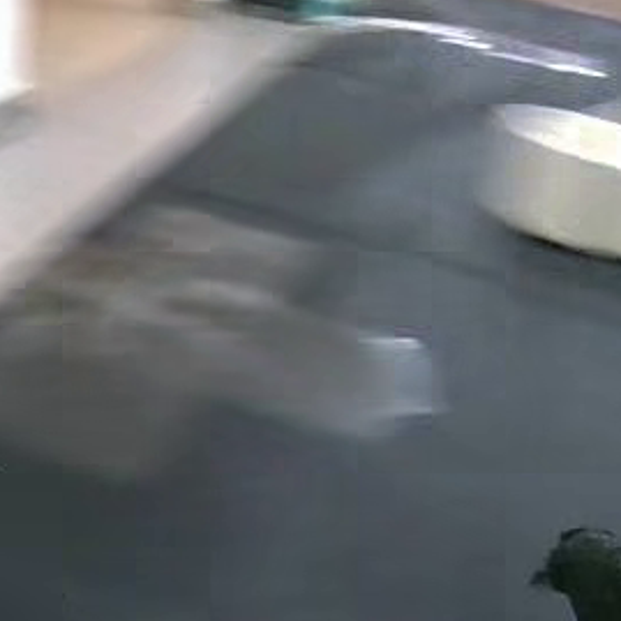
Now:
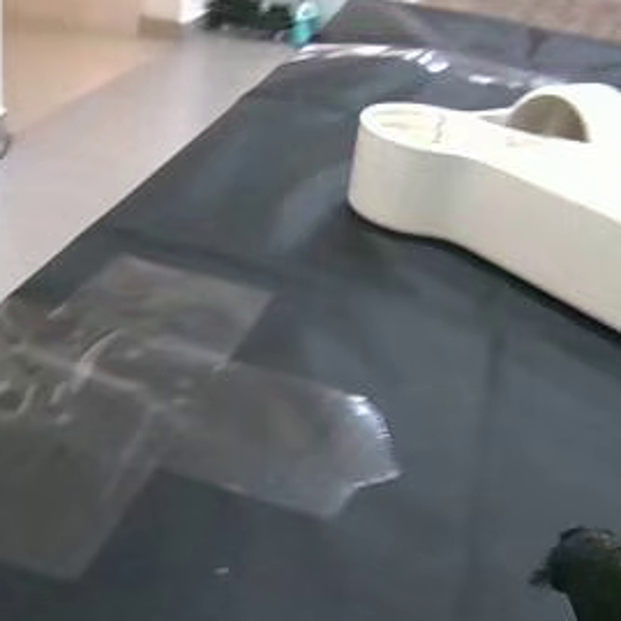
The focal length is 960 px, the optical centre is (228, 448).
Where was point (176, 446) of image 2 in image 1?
[224, 374]
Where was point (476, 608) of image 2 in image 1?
[510, 527]
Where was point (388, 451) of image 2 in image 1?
[425, 387]
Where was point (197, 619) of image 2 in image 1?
[249, 526]
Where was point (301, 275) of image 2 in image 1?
[337, 227]
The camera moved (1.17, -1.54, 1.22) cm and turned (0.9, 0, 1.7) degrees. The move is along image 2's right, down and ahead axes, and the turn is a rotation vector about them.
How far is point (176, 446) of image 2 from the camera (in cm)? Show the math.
Same point in image 1: (224, 374)
Lens distortion: small
With the camera's turn undone = (224, 374) rotated by (-0.9, 0, -1.7) degrees = (222, 389)
Disparity in y = 389 - 446 = -57 px
Pixels from centre = 389 - 448 = -59 px
Depth = (focal length * move down - pixels from centre * move ahead) / disparity = (960 * (-1.54) - (-59) * 1.22) / (-57) = (-1478.4 - (-71.98)) / (-57) = -1406.42 / (-57) = 24.7 cm
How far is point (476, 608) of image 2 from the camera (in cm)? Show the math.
Same point in image 1: (510, 527)
Lens distortion: small
With the camera's turn undone = (510, 527) rotated by (-0.9, 0, -1.7) degrees = (513, 534)
Disparity in y = 534 - 608 = -74 px
Pixels from centre = 534 - 448 = 86 px
Depth = (focal length * move down - pixels from centre * move ahead) / disparity = (960 * (-1.54) - 86 * 1.22) / (-74) = (-1478.4 - 104.92) / (-74) = -1583.32 / (-74) = 21.4 cm
